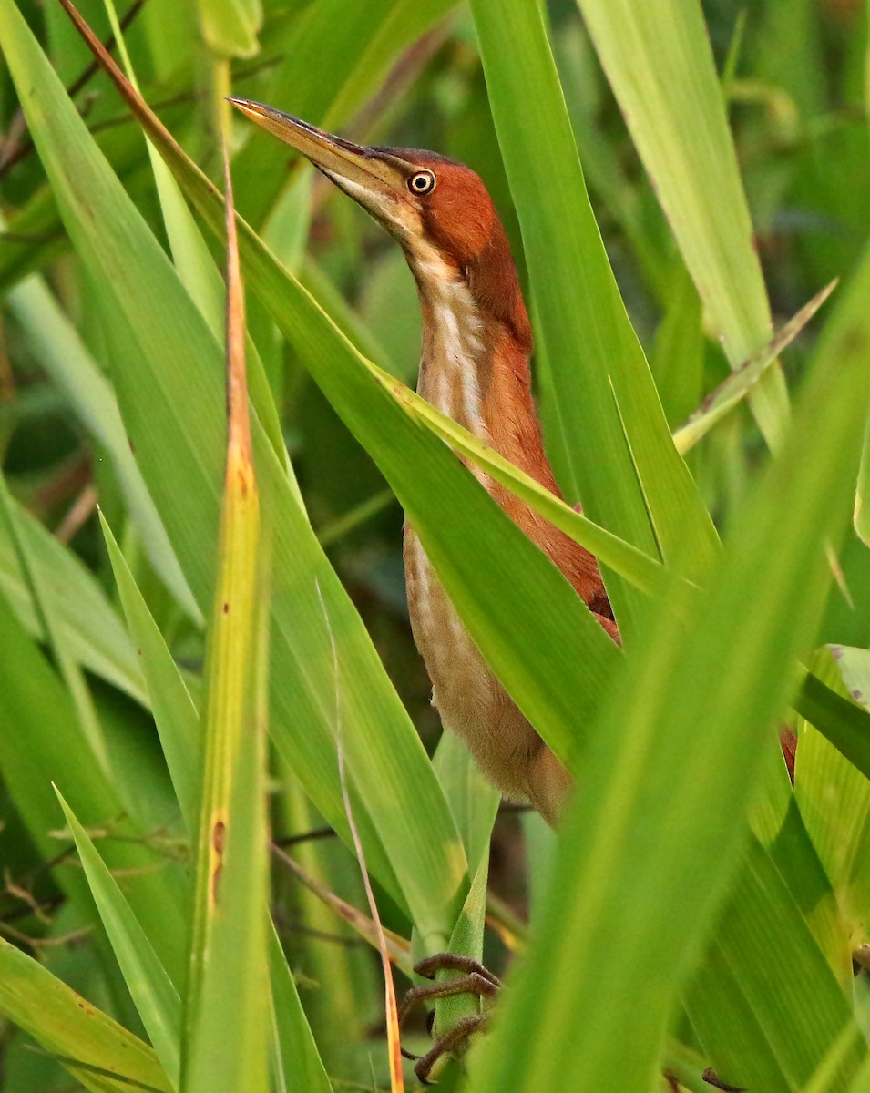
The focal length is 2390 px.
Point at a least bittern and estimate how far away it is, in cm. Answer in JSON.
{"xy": [498, 420], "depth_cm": 68.1}
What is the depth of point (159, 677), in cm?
51.3
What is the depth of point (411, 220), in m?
0.688
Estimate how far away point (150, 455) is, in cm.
53.0
